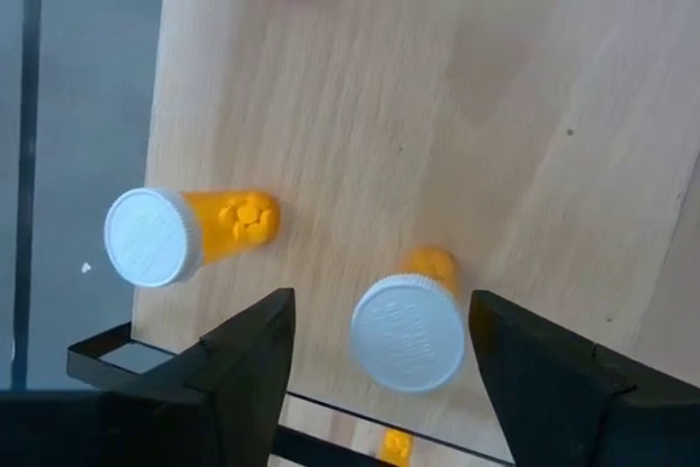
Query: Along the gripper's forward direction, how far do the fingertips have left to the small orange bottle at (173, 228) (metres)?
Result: Only counting the approach direction, the small orange bottle at (173, 228) is forward of the fingertip plane by 0.005 m.
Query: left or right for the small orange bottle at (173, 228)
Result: For alignment with the small orange bottle at (173, 228), the direction of travel is left.
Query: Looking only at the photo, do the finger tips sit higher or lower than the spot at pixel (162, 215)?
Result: The finger tips are lower in the photo.
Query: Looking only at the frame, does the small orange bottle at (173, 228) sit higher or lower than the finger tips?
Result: The small orange bottle at (173, 228) is higher in the frame.
